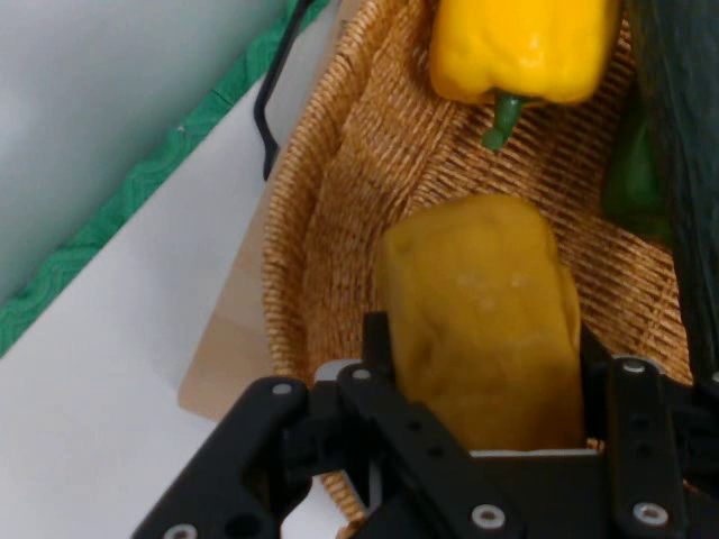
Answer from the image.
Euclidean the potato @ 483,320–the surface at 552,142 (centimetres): 17
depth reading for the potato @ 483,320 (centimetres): 16
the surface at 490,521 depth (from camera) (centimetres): 9
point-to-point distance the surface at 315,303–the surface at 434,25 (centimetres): 12
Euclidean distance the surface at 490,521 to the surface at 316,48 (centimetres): 29
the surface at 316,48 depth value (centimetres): 34
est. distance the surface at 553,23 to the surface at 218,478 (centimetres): 22
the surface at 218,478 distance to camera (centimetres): 11
